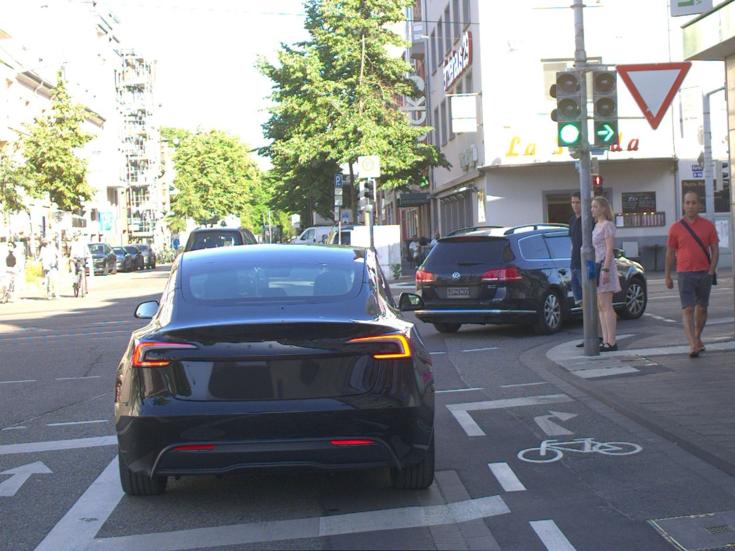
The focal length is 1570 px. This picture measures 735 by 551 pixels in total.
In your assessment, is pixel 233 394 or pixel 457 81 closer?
pixel 233 394

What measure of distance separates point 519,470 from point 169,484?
265 cm

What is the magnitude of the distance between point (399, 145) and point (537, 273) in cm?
2869

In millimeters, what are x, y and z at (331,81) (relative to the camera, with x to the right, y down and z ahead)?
(-1136, -6027, 49254)

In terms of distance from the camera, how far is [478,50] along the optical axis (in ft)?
163

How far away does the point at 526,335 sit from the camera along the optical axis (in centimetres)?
2090

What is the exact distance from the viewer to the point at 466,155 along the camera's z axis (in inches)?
2231

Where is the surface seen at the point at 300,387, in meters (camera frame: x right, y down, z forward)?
(-0.35, 0.58, 8.21)

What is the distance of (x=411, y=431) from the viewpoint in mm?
8367

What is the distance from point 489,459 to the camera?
10.5 m

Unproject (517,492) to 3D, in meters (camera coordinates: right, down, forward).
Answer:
(0.88, 1.26, 9.22)

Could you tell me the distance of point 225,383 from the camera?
828 cm

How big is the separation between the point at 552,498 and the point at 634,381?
5.81 m

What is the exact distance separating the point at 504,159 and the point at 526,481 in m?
37.1

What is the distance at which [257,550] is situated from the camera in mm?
7733

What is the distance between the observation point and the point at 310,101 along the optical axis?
49395 mm

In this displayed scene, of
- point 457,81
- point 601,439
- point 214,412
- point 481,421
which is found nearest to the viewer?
point 214,412

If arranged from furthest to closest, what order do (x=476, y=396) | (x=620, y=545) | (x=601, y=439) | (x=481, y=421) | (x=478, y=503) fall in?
(x=476, y=396), (x=481, y=421), (x=601, y=439), (x=478, y=503), (x=620, y=545)

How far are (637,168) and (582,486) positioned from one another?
37.8 metres

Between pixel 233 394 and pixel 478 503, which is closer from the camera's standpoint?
pixel 233 394

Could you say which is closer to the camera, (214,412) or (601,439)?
(214,412)

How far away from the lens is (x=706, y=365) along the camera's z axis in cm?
1550

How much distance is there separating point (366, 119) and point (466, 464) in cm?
3981
